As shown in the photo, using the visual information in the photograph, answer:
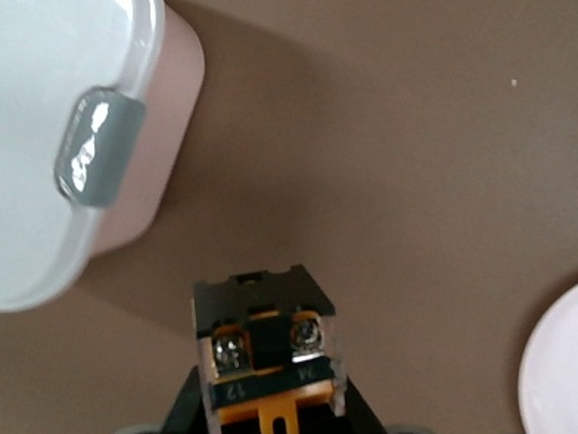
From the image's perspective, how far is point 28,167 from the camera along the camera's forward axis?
326 mm

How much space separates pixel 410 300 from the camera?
43.2cm

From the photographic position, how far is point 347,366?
44.8 centimetres

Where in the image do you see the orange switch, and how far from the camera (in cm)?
(267,369), 11.9 cm

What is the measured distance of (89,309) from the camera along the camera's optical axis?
1.641ft

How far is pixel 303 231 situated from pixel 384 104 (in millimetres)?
116

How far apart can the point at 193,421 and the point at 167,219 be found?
354 millimetres

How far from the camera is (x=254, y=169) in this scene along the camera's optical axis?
454 millimetres

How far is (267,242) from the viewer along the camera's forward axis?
0.46m

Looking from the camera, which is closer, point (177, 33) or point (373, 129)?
point (177, 33)

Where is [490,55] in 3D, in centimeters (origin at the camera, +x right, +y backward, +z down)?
(14.7, -40.5, -11.8)

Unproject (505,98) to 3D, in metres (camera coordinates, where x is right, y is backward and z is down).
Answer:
(0.157, -0.405, -0.086)

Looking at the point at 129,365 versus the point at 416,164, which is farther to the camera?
the point at 129,365

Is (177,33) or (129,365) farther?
(129,365)

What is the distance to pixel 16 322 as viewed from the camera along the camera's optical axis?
519mm

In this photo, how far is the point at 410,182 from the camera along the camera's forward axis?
1.396 ft

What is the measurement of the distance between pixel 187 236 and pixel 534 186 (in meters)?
0.27

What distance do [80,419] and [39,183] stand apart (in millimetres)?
272
